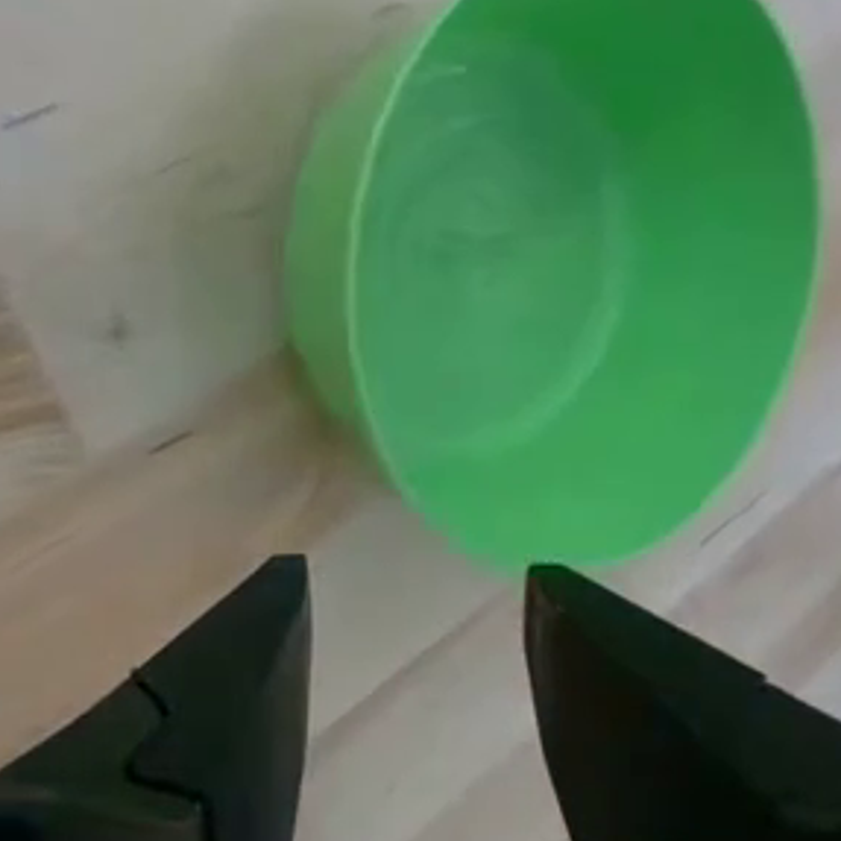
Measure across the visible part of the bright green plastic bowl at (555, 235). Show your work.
True span: about 11.5 cm
Edges: (415, 38), (742, 456)
Span in the image = sqrt((742 - 415)^2 + (456 - 38)^2) = 531 px
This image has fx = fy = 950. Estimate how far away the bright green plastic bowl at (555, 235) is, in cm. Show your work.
Distance = focal length * true span / span in the image = 950 * 11.5 / 531 = 20.6 cm
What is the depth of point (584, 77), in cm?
20.3
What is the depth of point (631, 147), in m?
0.214
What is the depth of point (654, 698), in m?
0.073
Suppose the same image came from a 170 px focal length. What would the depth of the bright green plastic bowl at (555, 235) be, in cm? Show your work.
Distance = focal length * true span / span in the image = 170 * 11.5 / 531 = 3.7 cm
